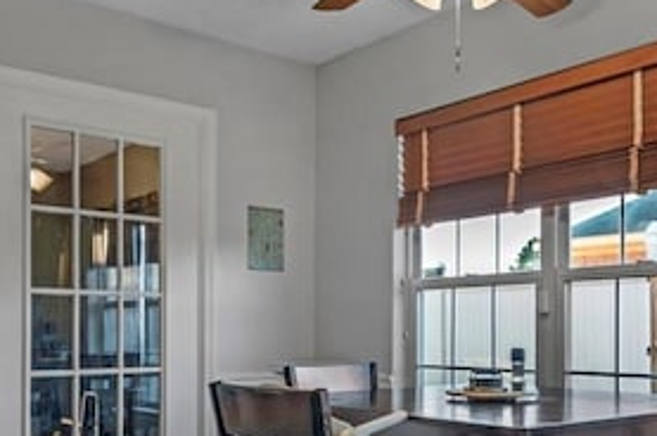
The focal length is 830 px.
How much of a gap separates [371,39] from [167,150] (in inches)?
41.4

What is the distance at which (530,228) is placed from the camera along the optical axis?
3264 millimetres

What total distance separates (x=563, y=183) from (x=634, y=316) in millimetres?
541

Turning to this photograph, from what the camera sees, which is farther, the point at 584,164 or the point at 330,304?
the point at 330,304

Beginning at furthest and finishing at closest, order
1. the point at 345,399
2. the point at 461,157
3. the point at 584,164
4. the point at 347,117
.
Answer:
the point at 347,117 → the point at 461,157 → the point at 584,164 → the point at 345,399

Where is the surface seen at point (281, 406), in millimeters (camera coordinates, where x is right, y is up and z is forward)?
(-96, -390, 1692)

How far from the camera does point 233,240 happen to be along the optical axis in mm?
3946

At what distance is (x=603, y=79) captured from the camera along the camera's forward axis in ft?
9.37

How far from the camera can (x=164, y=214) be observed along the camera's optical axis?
375cm

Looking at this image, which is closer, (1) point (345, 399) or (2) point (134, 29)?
(1) point (345, 399)

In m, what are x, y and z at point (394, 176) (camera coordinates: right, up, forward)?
(0.31, 0.18, 3.80)

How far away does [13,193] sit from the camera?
3.40 meters

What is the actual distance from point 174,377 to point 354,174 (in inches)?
50.0

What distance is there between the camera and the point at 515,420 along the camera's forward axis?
1.78 meters

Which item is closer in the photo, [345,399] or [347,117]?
[345,399]

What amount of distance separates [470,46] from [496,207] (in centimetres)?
68

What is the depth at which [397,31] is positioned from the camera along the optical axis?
12.5 ft

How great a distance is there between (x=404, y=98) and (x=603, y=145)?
1.14 metres

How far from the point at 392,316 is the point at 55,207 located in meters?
1.49

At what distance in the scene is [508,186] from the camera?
319 cm

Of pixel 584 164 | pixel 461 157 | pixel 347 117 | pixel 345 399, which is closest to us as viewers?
pixel 345 399

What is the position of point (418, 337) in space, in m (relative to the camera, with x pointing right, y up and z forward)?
(0.41, -0.55, 3.71)

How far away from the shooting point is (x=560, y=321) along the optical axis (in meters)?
3.04
